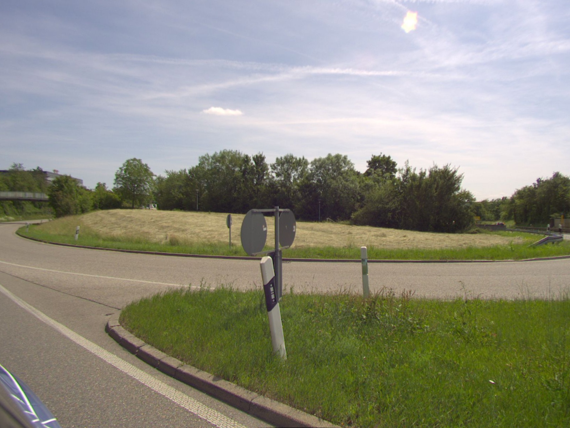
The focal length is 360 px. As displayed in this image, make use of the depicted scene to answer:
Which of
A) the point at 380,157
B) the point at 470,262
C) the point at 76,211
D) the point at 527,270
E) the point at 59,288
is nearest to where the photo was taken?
the point at 59,288

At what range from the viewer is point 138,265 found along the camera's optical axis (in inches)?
466

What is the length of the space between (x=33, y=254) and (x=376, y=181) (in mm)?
42702

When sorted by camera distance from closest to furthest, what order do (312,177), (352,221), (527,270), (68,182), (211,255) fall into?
1. (527,270)
2. (211,255)
3. (352,221)
4. (312,177)
5. (68,182)

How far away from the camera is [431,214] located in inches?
1539

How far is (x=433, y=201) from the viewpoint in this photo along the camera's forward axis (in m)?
40.6

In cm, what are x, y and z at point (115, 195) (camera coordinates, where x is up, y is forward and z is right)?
(385, 7606, -3529)

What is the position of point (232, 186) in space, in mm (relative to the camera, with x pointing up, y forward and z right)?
(4645, 62585, -9046)

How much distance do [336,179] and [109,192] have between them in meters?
53.2

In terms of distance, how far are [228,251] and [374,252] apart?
5.79 meters

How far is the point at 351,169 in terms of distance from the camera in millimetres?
52936

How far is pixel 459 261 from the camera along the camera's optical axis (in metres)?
12.6

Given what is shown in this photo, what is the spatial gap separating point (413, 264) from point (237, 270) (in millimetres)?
5895

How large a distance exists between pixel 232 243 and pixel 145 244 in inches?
234

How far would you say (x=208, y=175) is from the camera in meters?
72.7

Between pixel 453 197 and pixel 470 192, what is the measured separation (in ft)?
8.67

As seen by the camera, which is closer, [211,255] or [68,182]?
[211,255]

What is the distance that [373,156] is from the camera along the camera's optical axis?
6806 centimetres

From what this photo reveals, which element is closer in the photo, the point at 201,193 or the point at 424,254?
the point at 424,254

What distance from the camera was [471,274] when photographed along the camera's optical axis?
32.3ft

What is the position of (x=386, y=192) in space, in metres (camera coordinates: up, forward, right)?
(2.65, 43.57, 12.65)

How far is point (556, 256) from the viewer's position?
1444cm
